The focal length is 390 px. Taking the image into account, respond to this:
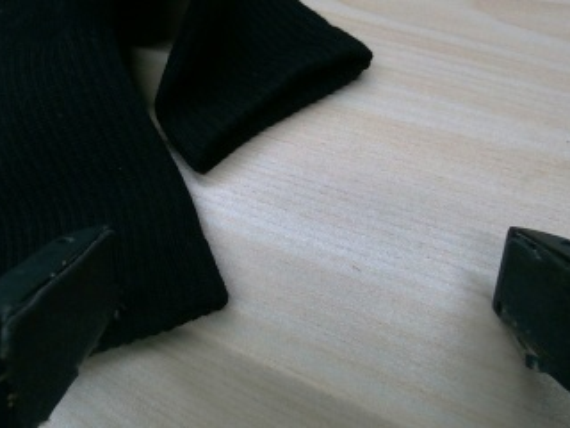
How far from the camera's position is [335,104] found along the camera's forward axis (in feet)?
0.443

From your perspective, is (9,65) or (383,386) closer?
(383,386)

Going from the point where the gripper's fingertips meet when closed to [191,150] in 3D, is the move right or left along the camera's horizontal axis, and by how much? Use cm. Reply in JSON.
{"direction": "left", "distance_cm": 3.5}

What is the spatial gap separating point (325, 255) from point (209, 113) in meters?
0.063

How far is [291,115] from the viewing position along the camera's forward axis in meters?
0.135

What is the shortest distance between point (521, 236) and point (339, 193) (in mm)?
51

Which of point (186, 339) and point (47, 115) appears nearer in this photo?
point (186, 339)

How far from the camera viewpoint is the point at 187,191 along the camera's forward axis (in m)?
0.122

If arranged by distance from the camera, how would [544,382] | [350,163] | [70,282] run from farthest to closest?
1. [350,163]
2. [544,382]
3. [70,282]

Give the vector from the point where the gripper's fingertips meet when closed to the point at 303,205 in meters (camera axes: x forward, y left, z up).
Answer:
(0.006, -0.001, 0.009)

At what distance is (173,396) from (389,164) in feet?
0.297

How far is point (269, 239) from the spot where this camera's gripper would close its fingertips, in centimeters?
0.9

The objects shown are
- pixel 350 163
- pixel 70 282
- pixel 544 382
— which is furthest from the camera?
pixel 350 163

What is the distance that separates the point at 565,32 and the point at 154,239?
159 mm

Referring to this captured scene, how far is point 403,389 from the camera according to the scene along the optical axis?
9.6cm

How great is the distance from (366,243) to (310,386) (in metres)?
0.041

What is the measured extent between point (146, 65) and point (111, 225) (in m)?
0.081

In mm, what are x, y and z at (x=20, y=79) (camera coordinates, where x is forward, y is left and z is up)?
(135, 95, 49)

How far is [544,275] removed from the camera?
0.074 m

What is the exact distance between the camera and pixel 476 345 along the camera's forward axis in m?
0.099

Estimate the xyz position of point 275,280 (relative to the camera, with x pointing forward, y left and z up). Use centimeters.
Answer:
(10.9, 0.3, -1.9)

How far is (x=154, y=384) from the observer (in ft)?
0.328

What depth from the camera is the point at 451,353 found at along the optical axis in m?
0.099

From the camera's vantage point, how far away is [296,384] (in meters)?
0.098

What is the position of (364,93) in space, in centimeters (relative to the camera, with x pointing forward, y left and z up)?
(13.6, -2.8, 4.2)

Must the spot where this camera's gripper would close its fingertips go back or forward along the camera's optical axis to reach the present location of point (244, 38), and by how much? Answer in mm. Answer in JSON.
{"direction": "forward", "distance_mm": 26}

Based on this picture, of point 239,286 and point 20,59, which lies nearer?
point 239,286
